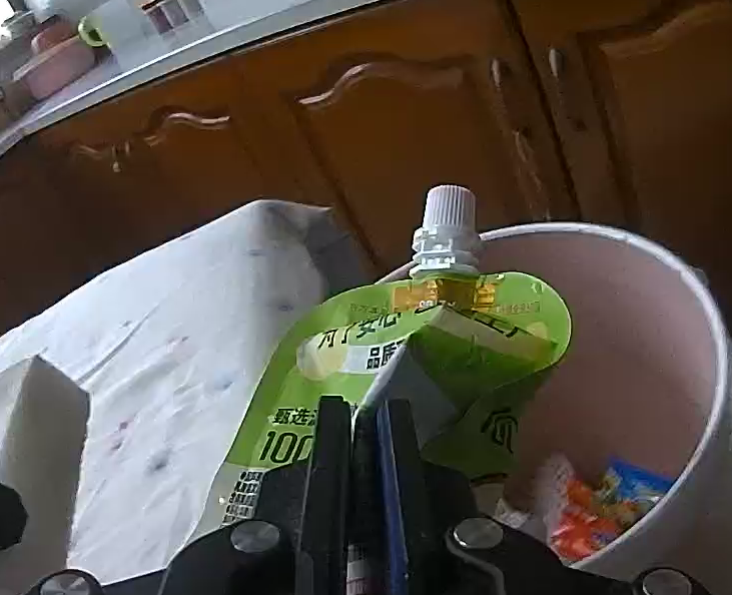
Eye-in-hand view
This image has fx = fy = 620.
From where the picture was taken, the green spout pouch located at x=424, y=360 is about 5 inches away.
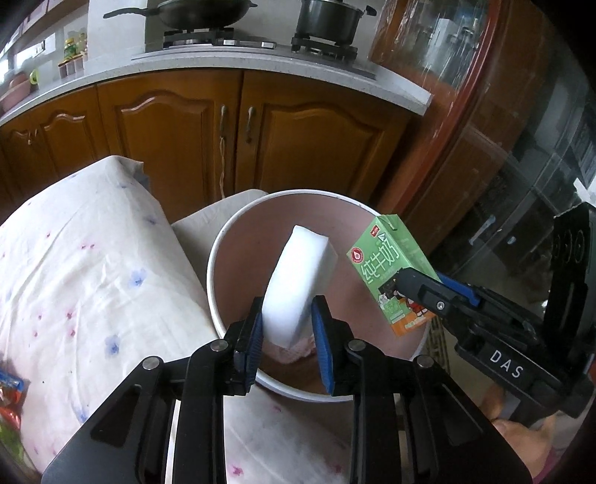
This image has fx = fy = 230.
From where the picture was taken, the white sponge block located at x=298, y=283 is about 4 inches away.
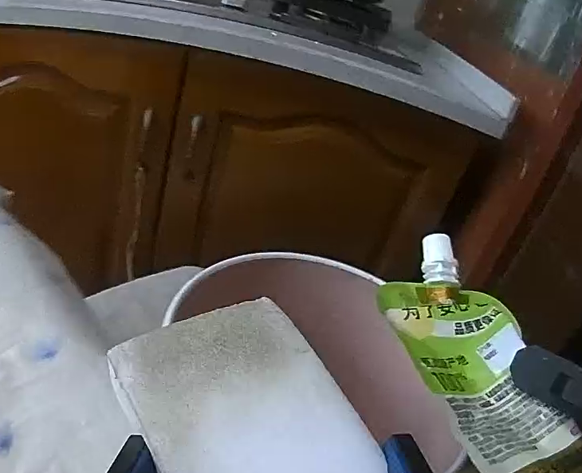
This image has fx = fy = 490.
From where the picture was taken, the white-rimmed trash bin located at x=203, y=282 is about 12 inches away.
